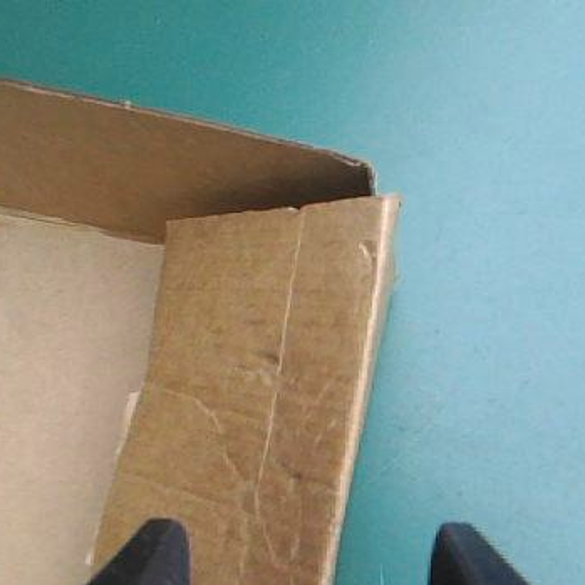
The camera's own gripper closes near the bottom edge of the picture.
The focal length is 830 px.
Prompt: If you want to line up with the box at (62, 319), is it a left or a right move?
Response: Left.

Prompt: Determine the axial distance between the fingertips and the box.
Response: 0.200 metres.

